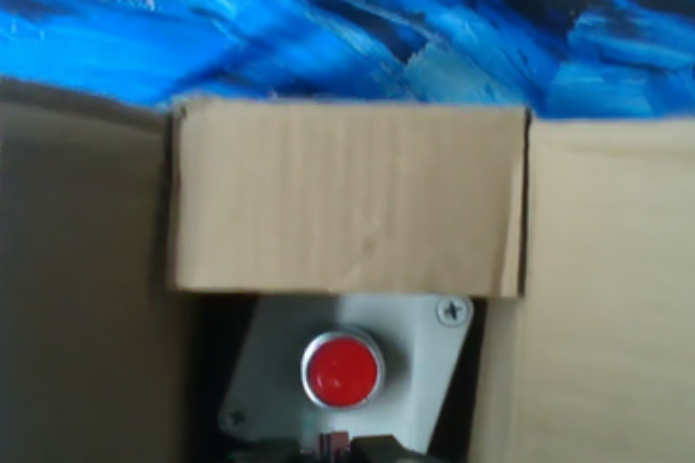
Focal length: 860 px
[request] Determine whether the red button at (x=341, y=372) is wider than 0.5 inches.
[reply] yes
